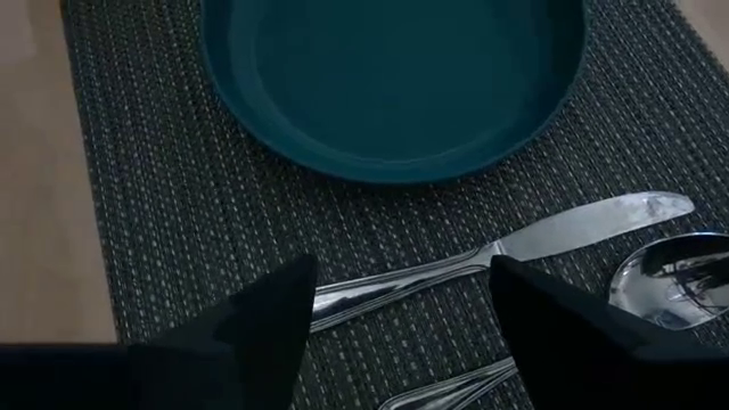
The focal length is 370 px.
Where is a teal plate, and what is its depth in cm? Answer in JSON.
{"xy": [395, 91], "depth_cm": 21.2}
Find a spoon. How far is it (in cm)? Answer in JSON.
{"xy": [669, 285], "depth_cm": 16.5}
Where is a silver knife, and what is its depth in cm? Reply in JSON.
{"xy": [596, 221], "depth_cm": 19.1}
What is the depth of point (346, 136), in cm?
20.3
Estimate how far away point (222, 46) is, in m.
0.205
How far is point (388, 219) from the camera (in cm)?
19.8
